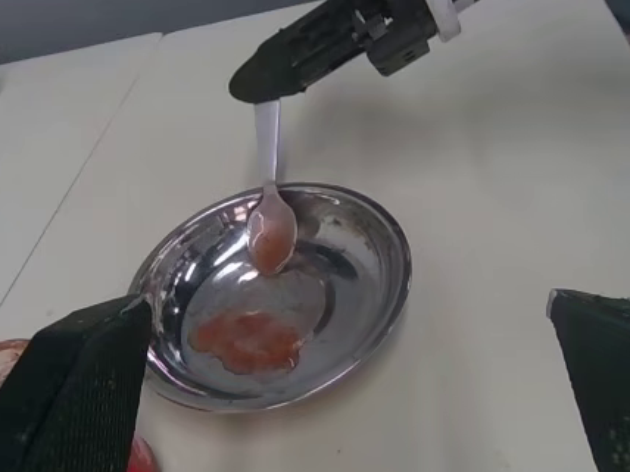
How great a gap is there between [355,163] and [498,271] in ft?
0.40

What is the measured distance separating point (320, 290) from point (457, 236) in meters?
0.07

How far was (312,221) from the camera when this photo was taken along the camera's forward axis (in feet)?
1.02

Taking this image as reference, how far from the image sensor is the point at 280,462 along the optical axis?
23.2cm

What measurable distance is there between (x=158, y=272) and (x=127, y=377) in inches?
8.62

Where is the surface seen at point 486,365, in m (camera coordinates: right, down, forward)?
(0.071, 0.054, 0.241)

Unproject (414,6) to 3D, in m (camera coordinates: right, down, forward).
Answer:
(0.045, -0.103, 0.266)

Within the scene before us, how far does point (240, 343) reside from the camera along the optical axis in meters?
0.28

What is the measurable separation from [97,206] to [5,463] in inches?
14.32

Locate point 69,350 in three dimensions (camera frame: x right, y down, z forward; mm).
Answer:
(-30, 14, 71)

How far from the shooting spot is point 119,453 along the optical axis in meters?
0.08

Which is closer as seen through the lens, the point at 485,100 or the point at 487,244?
the point at 487,244

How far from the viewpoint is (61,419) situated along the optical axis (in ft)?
0.21

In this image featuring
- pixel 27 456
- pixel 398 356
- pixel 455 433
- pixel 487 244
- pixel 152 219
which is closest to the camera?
pixel 27 456

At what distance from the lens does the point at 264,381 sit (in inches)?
10.24

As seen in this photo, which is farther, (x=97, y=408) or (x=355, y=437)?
(x=355, y=437)

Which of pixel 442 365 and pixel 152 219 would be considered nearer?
pixel 442 365

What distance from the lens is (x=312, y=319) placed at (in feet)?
0.92

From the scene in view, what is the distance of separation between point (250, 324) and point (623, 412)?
22.2 cm

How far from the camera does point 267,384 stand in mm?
257

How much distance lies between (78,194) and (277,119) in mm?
172

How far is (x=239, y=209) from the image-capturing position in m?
0.32

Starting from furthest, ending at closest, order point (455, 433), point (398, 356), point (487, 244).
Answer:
point (487, 244) → point (398, 356) → point (455, 433)
